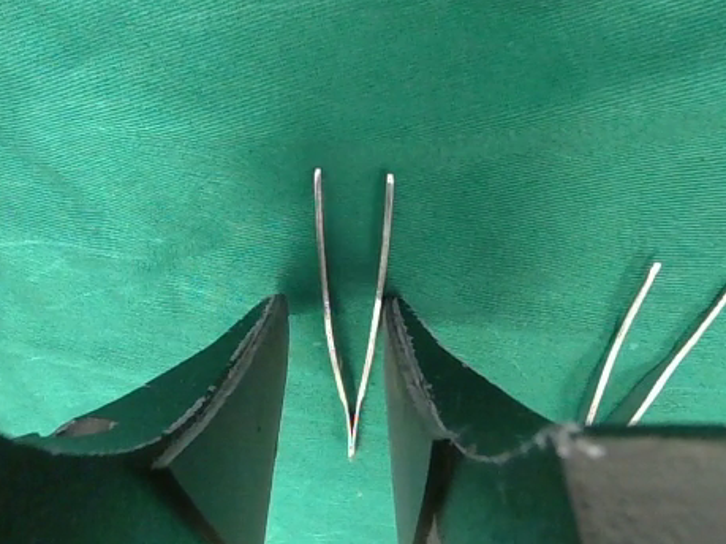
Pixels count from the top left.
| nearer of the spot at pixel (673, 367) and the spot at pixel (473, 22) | The spot at pixel (473, 22) |
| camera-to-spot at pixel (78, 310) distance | 17.5 centimetres |
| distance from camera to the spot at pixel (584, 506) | 3.1 centimetres |
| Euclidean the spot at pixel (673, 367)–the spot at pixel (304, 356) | 9.0 centimetres |
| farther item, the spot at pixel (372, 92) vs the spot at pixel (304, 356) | The spot at pixel (304, 356) |
